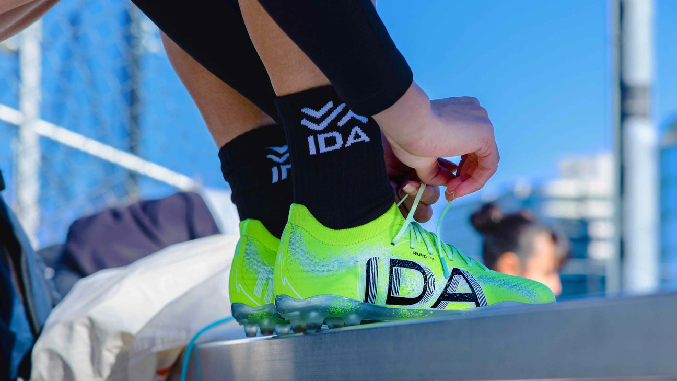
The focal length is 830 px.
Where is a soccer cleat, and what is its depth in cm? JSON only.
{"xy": [383, 274], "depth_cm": 78.8}
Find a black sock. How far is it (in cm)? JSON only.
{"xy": [335, 159], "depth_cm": 79.0}
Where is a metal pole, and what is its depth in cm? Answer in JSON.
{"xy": [27, 130], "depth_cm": 255.6}
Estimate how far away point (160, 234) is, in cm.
176.4
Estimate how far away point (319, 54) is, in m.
0.675
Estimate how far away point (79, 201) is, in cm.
271.5
